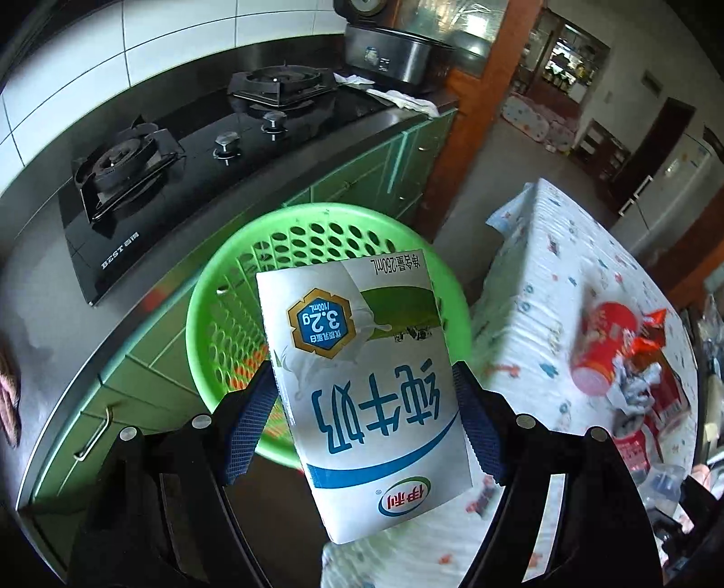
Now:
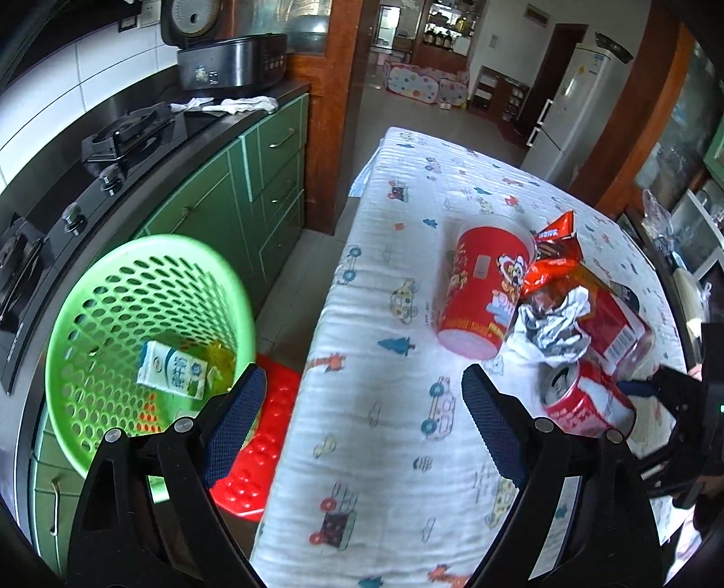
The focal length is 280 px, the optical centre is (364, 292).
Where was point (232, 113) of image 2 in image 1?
[399, 107]
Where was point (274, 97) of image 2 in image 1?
[435, 104]
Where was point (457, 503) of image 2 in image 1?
[554, 494]
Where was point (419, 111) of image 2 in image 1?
[525, 146]
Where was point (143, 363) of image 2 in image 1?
hidden
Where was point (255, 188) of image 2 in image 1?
[395, 182]
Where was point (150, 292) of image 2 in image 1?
[325, 256]
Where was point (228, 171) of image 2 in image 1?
[385, 160]
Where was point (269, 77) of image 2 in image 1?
[431, 83]
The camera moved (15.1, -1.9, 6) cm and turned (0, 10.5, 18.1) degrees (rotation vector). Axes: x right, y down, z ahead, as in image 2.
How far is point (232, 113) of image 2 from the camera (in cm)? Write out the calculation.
In image 1: (399, 107)
Lens distortion: too large to triangulate
Depth ≈ 51.2 cm
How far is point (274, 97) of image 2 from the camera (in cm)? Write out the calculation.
In image 1: (435, 104)
Lens distortion: too large to triangulate
Depth ≈ 60.2 cm
